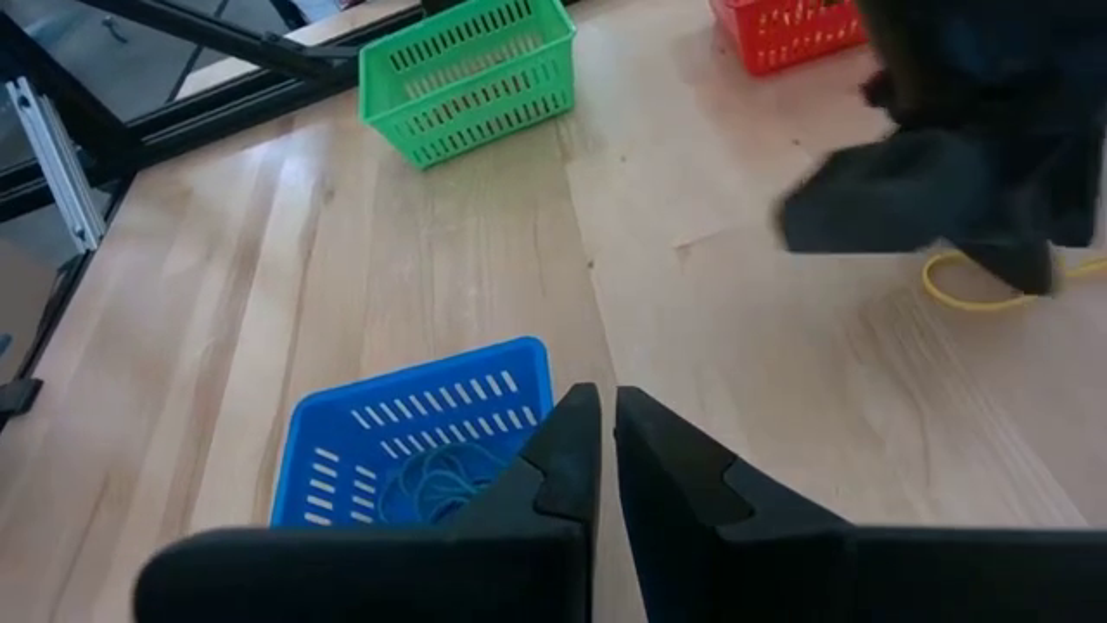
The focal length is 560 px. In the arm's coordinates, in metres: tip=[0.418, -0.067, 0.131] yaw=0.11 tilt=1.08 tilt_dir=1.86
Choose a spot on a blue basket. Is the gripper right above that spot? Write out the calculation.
Blue basket: pixel (467, 398)
Going straight down, the gripper lands at: (694, 581)
Error right in the picture ≈ -0.081 m
Error up in the picture ≈ 0.069 m
Picture right, in the arm's axes = (cos(yaw), sin(yaw)) = (cos(0.11), sin(0.11)) = (0.994, 0.110)
Picture up, in the arm's axes = (-sin(yaw), cos(yaw)) = (-0.110, 0.994)
Move = error right * picture right + error up * picture up = -0.081 * (0.994, 0.110) + 0.069 * (-0.110, 0.994) = (-0.088, 0.060) m
Goal = tip + move = (0.418, -0.067) + (-0.088, 0.060) = (0.330, -0.007) m
Distance to move = sqrt((-0.088)^2 + 0.060^2) = 0.107 m
Lined up (within 0.02 m)? 0.107 >= 0.02, so no
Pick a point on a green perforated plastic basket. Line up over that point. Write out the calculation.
Green perforated plastic basket: pixel (467, 94)
Going straight down, the gripper lands at: (694, 581)
Error right in the picture ≈ -0.095 m
Error up in the picture ≈ 0.287 m
Picture right, in the arm's axes = (cos(yaw), sin(yaw)) = (cos(0.11), sin(0.11)) = (0.994, 0.110)
Picture up, in the arm's axes = (-sin(yaw), cos(yaw)) = (-0.110, 0.994)
Move = error right * picture right + error up * picture up = -0.095 * (0.994, 0.110) + 0.287 * (-0.110, 0.994) = (-0.126, 0.275) m
Goal = tip + move = (0.418, -0.067) + (-0.126, 0.275) = (0.292, 0.208) m
Distance to move = sqrt((-0.126)^2 + 0.275^2) = 0.302 m
Already lined up (within 0.02 m)? 0.302 >= 0.02, so no
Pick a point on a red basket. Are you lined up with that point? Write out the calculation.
Red basket: pixel (786, 32)
Going straight down, the gripper lands at: (694, 581)
Error right in the picture ≈ 0.103 m
Error up in the picture ≈ 0.288 m
Picture right, in the arm's axes = (cos(yaw), sin(yaw)) = (cos(0.11), sin(0.11)) = (0.994, 0.110)
Picture up, in the arm's axes = (-sin(yaw), cos(yaw)) = (-0.110, 0.994)
Move = error right * picture right + error up * picture up = 0.103 * (0.994, 0.110) + 0.288 * (-0.110, 0.994) = (0.071, 0.298) m
Goal = tip + move = (0.418, -0.067) + (0.071, 0.298) = (0.489, 0.231) m
Distance to move = sqrt(0.071^2 + 0.298^2) = 0.306 m
Lined up (within 0.02 m)? 0.306 >= 0.02, so no
